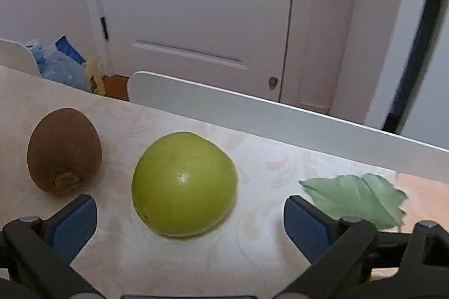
Turning the picture 90 degrees clockwise into portrait, which half would hold the brown kiwi at (64, 156), the top or bottom?
Top.

Were this image turned on its side clockwise, would the brown kiwi at (64, 156) be shown below or above the green fruit at (184, 179)?
Above.

